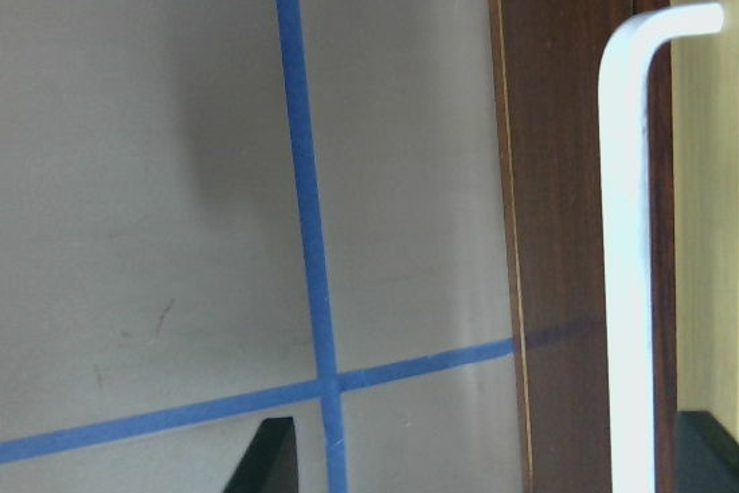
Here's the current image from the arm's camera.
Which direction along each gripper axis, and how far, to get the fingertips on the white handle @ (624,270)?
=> right by 0.041 meters, then up by 0.037 meters, then forward by 0.018 meters
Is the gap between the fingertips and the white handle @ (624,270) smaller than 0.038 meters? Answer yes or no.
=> no
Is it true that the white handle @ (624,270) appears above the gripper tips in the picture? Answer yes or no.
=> yes
